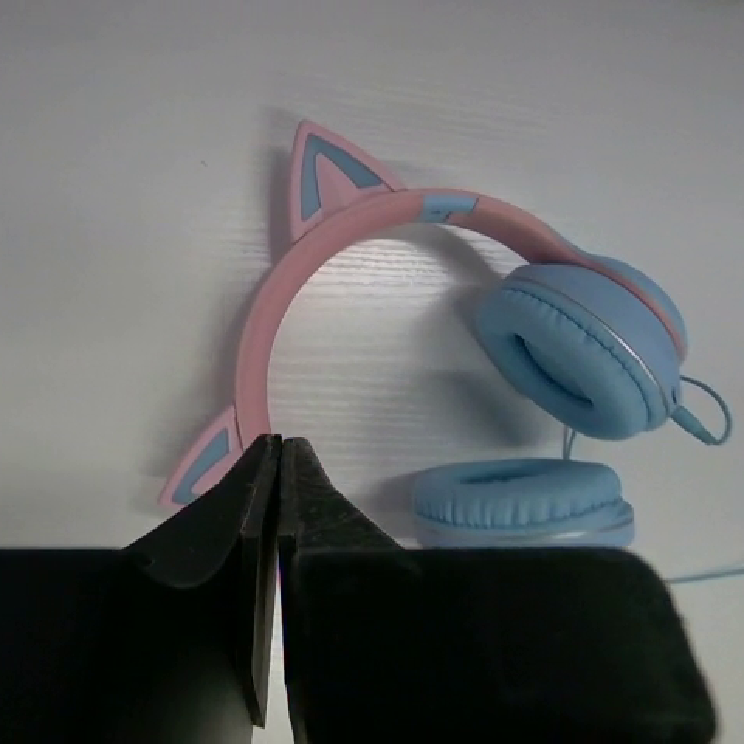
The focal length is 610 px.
Is pulling the headphones at 583,334 to the right in the photo a way to move it away from the pink headband at 346,197?
Yes.

After rotating this photo by 360 degrees, is the headphones at 583,334 to the left or right of the pink headband at 346,197?
Right.

Measuring in pixels up from the bottom edge of the photo, is the pink headband at 346,197 at a greater height than the blue earcup at 501,502?
Yes.

If the photo were a map with north at the top, would the headphones at 583,334 be south of the blue earcup at 501,502?
No.

The blue earcup at 501,502 would vanish from the frame earliest under a pan in which direction, left or right?
Left.

